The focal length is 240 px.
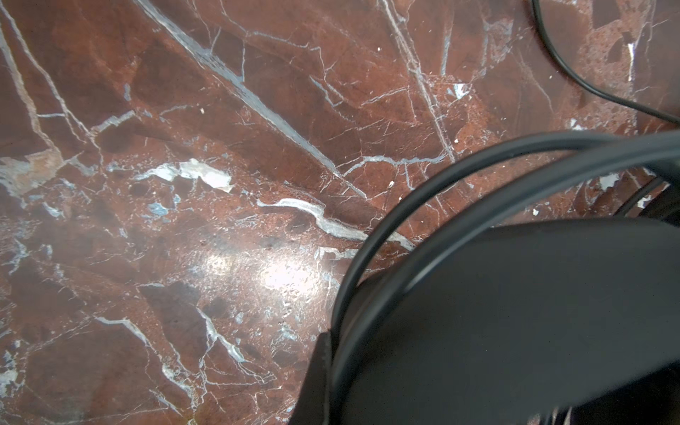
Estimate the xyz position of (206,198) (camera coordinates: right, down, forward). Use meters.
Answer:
(-0.087, -0.008, 0.157)

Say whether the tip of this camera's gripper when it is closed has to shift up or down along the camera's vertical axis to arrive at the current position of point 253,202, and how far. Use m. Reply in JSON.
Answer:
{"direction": "up", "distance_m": 0.057}

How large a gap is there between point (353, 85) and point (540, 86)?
14.9cm

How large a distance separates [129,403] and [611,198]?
0.440m

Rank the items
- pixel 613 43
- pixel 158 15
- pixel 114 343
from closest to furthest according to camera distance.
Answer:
pixel 158 15 → pixel 114 343 → pixel 613 43

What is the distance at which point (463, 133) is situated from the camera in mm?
181

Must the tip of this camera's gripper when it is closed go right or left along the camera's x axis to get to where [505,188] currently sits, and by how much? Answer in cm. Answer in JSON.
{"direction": "right", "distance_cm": 4.1}

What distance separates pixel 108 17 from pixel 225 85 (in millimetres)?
63

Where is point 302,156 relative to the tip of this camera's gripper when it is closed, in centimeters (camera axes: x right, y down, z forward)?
(-2.3, -8.6, 6.8)

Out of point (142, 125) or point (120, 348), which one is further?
point (120, 348)

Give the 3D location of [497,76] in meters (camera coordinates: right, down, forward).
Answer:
(0.117, -0.093, 0.176)

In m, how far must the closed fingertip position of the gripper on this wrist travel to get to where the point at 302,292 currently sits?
0.095

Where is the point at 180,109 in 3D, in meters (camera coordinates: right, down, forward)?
(-0.095, -0.058, 0.144)

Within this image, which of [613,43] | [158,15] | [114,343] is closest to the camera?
[158,15]

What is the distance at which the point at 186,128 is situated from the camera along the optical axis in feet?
0.480

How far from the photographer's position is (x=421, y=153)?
0.178m

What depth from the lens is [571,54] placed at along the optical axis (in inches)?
7.19

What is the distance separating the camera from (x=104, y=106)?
0.136 metres

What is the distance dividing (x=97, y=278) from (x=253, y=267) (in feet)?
0.321

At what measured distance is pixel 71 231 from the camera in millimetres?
147

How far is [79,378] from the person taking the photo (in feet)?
0.552

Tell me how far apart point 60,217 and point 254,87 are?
13.9cm

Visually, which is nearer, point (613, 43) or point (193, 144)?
point (193, 144)

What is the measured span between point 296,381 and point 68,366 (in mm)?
209

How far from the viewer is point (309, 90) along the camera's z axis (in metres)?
0.154

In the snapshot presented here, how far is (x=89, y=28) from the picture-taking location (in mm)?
128
